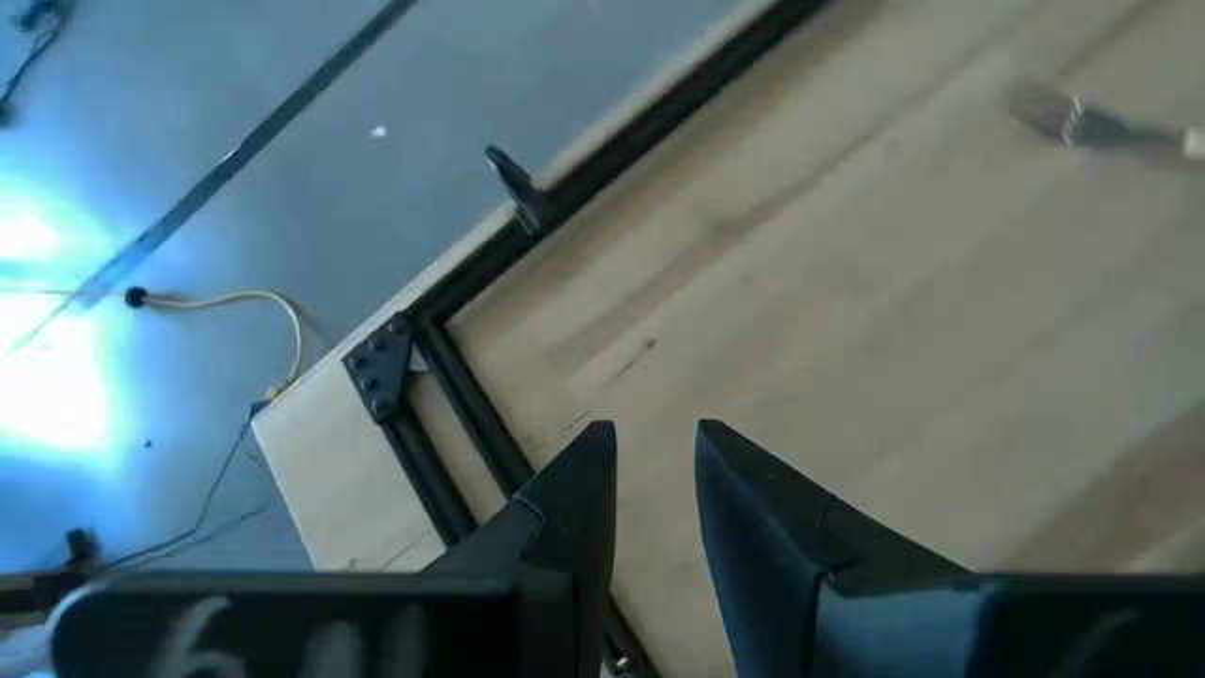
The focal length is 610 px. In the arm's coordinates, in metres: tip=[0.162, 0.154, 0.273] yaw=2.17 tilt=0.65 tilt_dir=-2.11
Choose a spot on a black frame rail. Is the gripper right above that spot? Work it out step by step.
Black frame rail: at (379, 364)
Where the gripper would land: (769, 477)
Gap right in the picture ~ -0.271 m
Gap up in the picture ~ 0.083 m
Picture right, in the arm's axes = (cos(yaw), sin(yaw)) = (cos(2.17), sin(2.17)) = (-0.564, 0.826)
Picture up, in the arm's axes = (-sin(yaw), cos(yaw)) = (-0.826, -0.564)
Move = gap right * picture right + gap up * picture up = -0.271 * (-0.564, 0.826) + 0.083 * (-0.826, -0.564) = (0.084, -0.271) m
Goal = tip + move = (0.162, 0.154) + (0.084, -0.271) = (0.246, -0.117) m
Length of the move = sqrt(0.084**2 + (-0.271)**2) = 0.284 m
Lined up (within 0.02 m)? 0.284 >= 0.02, so no
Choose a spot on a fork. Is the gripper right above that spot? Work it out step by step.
Fork: at (1060, 115)
Where the gripper would land: (769, 477)
Gap right in the picture ~ 0.184 m
Gap up in the picture ~ 0.207 m
Picture right, in the arm's axes = (cos(yaw), sin(yaw)) = (cos(2.17), sin(2.17)) = (-0.564, 0.826)
Picture up, in the arm's axes = (-sin(yaw), cos(yaw)) = (-0.826, -0.564)
Move = gap right * picture right + gap up * picture up = 0.184 * (-0.564, 0.826) + 0.207 * (-0.826, -0.564) = (-0.275, 0.035) m
Goal = tip + move = (0.162, 0.154) + (-0.275, 0.035) = (-0.113, 0.189) m
Length of the move = sqrt((-0.275)**2 + 0.035**2) = 0.277 m
Lined up (within 0.02 m)? 0.277 >= 0.02, so no
